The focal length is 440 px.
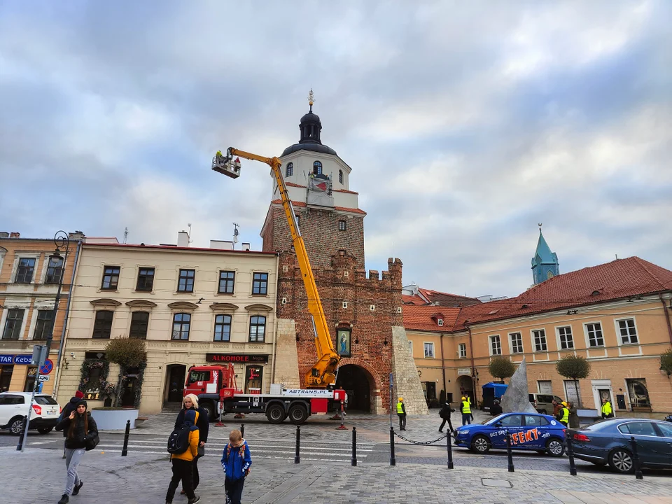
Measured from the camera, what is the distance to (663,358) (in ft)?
78.3

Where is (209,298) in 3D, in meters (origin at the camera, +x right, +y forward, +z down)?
(-8.18, 28.52, 3.01)

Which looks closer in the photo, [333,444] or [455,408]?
[333,444]

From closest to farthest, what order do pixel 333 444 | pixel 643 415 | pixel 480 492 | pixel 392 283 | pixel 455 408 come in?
pixel 480 492, pixel 333 444, pixel 643 415, pixel 392 283, pixel 455 408

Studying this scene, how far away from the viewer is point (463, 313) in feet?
145

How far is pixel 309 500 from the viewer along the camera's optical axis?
765 centimetres

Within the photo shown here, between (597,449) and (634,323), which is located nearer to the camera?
(597,449)

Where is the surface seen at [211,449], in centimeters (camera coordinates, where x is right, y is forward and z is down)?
(-385, 1357, 607)

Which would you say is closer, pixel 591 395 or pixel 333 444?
pixel 333 444

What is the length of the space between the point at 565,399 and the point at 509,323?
7.21m

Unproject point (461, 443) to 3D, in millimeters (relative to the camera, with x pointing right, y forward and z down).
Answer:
(4012, 14070, 6113)

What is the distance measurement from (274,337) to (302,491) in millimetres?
20103

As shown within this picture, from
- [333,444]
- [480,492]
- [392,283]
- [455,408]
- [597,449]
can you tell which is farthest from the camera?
[455,408]

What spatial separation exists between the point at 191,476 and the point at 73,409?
2.95 metres

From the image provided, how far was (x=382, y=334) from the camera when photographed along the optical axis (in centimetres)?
3061

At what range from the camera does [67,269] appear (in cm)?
2830

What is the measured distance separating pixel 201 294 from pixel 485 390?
70.8 feet

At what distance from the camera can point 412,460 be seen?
12102 millimetres

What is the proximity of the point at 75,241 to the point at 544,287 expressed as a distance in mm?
36068

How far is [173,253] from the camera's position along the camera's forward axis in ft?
95.8

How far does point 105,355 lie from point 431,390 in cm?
2648

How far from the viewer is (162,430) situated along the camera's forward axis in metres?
19.0

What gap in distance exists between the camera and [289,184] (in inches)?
1457
